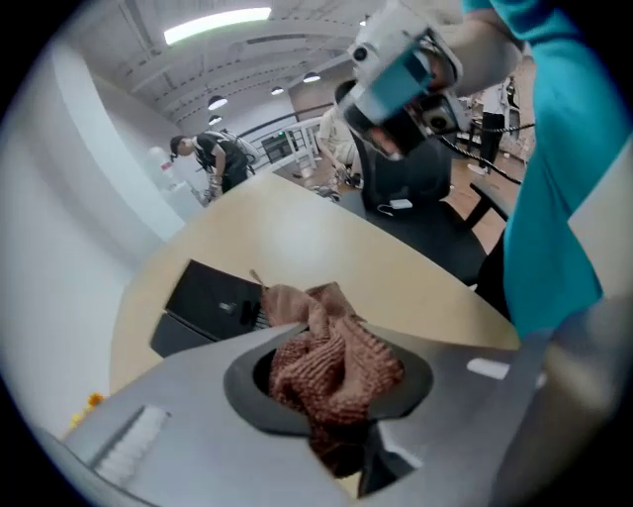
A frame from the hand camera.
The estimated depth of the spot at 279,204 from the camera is 36 cm.
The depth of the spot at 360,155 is 57 cm.
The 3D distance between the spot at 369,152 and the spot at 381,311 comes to 63 cm.
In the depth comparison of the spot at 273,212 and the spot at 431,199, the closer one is the spot at 273,212.
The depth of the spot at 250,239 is 30 cm.
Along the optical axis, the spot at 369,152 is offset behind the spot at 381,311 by 38 cm.
